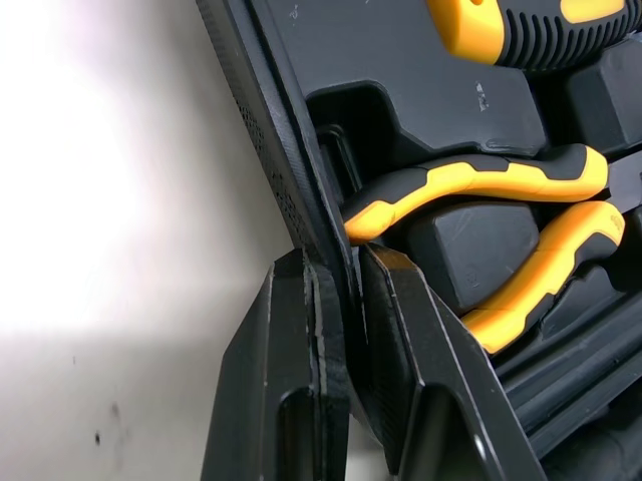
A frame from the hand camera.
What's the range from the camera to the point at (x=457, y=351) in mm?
Estimated at 63 millimetres.
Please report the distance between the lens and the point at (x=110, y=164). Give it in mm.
Looks like 95 millimetres.
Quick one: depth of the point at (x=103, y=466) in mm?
The point at (x=103, y=466) sits about 86 millimetres away.
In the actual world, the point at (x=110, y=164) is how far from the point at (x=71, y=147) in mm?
9 millimetres or so.
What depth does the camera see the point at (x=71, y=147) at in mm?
The camera is 93 millimetres from the point at (x=71, y=147).
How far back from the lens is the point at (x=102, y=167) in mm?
94 millimetres or so.
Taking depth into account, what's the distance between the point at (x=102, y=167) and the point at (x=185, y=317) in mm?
About 41 millimetres, straight-line.
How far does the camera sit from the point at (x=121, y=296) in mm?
92 millimetres, roughly.
